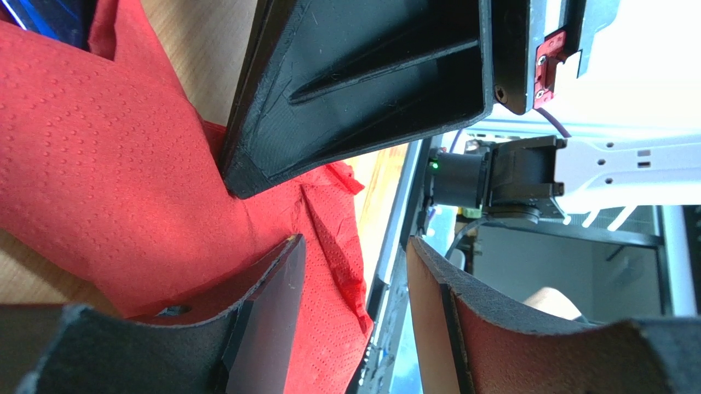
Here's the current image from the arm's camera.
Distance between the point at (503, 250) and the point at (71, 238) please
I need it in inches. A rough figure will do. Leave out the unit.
179
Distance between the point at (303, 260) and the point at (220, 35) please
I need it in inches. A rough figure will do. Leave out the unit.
4
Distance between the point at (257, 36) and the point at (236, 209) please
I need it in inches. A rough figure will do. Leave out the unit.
2
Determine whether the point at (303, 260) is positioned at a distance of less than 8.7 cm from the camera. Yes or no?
No
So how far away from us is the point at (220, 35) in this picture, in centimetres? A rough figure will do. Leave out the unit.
11
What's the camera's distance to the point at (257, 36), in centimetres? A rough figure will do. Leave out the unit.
9
